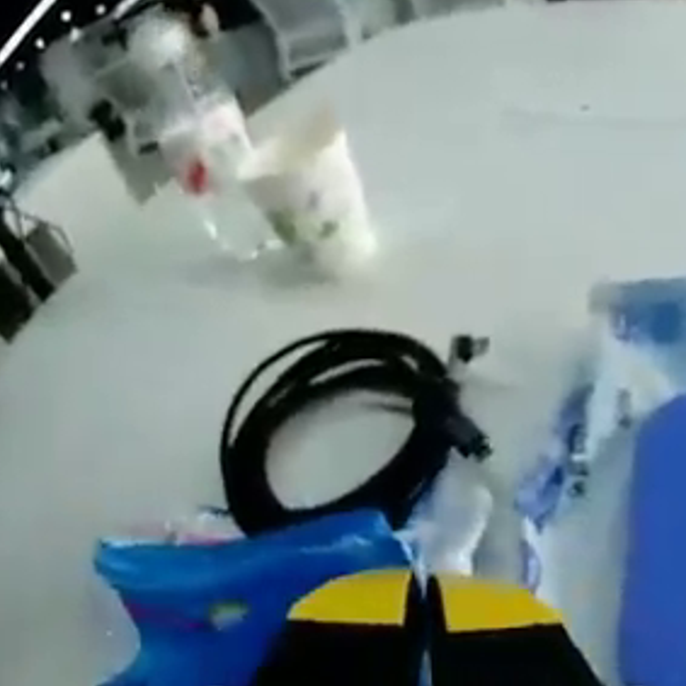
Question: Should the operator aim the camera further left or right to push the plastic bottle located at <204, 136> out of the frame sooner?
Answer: right

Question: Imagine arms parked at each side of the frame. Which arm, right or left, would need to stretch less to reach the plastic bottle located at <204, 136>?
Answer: left

